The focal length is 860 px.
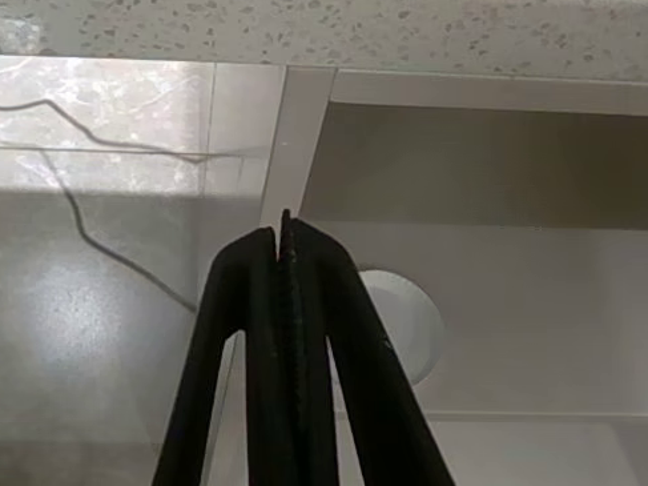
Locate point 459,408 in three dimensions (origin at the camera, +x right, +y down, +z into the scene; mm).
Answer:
(100, 130, 667)

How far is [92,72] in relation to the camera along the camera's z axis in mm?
1342

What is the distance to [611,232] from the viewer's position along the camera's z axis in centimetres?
77.5

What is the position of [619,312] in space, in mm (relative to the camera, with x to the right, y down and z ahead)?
(244, 61, 751)

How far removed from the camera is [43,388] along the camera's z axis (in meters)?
1.096

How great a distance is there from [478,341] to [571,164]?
196 mm

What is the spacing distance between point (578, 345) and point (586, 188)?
0.478 feet

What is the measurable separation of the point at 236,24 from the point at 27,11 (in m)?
0.071

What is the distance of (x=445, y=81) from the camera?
0.328m

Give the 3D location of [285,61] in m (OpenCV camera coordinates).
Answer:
(-0.016, -0.065, 0.310)

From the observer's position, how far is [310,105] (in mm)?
337

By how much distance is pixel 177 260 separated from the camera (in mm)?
1225

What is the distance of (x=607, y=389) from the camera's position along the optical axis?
72.0 cm

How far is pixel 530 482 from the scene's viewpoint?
1.045m

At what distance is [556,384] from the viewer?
0.713 meters

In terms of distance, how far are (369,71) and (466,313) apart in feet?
1.409
